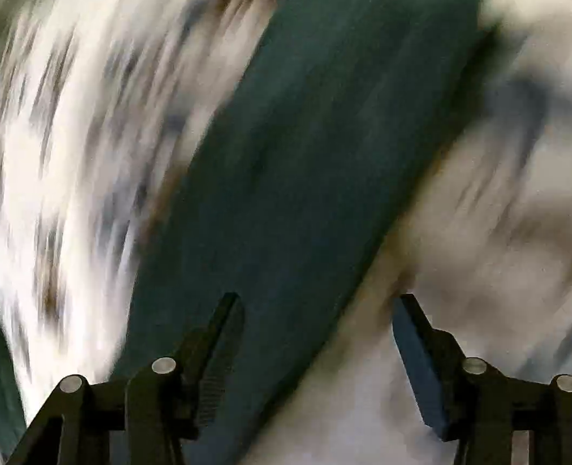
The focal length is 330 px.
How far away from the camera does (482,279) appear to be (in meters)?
0.158

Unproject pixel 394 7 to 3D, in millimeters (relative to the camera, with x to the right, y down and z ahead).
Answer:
(67, -145, 168)

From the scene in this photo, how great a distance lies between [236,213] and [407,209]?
10.8cm

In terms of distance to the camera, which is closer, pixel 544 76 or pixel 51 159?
pixel 544 76

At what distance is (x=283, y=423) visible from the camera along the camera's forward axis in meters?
0.208

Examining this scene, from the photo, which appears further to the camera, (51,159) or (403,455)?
(51,159)

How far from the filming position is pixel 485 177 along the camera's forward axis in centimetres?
15.7

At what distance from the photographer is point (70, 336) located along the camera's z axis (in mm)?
365

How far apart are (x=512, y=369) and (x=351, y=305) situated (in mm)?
108

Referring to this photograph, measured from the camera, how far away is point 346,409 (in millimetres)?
189

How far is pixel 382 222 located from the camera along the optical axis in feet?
0.596

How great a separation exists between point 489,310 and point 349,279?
8.4 cm

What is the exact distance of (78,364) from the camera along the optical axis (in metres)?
0.359

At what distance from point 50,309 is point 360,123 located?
49.0cm

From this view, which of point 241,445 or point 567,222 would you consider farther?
point 241,445

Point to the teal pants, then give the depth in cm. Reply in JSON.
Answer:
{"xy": [320, 130], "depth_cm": 18.9}

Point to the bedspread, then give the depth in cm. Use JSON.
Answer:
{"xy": [563, 200], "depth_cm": 13.5}

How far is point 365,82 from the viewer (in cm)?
17.8

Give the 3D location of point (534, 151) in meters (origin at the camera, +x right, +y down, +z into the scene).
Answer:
(0.139, -0.044, 0.143)
